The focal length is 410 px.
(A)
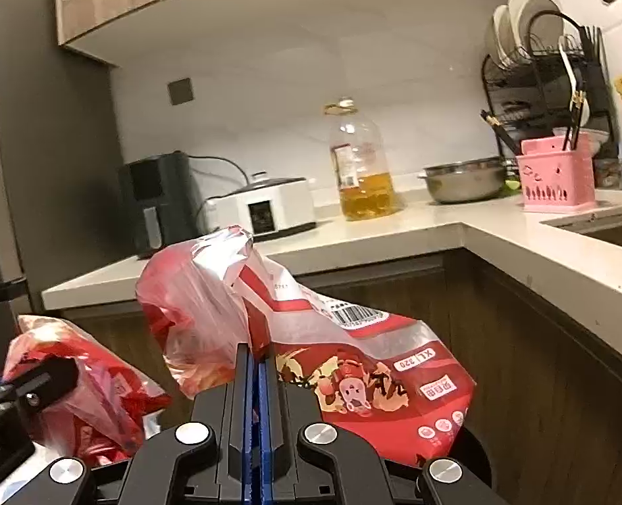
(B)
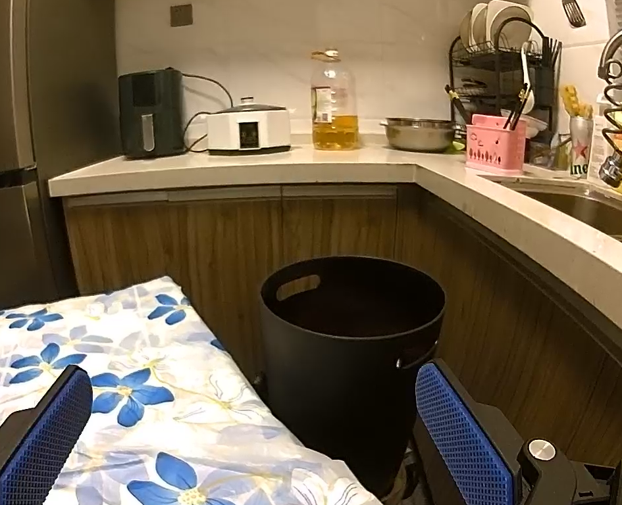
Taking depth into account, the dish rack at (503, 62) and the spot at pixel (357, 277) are 101.9 cm apart.
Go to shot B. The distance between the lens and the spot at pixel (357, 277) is 58.0 cm.
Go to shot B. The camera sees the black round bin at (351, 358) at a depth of 37.7 cm.
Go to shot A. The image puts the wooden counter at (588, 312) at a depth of 28.7 cm.
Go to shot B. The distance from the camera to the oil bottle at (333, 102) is 122.9 cm.
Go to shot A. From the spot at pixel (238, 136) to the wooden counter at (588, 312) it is 119.9 cm.
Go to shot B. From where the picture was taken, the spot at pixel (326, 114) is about 124.0 cm away.
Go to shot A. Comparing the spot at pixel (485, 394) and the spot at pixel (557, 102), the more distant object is the spot at pixel (557, 102).
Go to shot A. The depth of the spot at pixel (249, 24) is 122.3 cm.
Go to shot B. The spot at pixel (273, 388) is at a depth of 45.5 cm.
